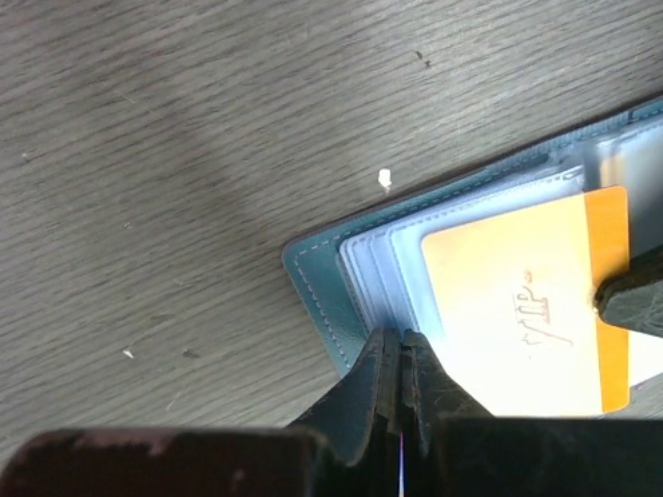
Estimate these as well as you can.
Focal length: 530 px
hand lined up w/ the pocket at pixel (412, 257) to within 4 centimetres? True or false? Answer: true
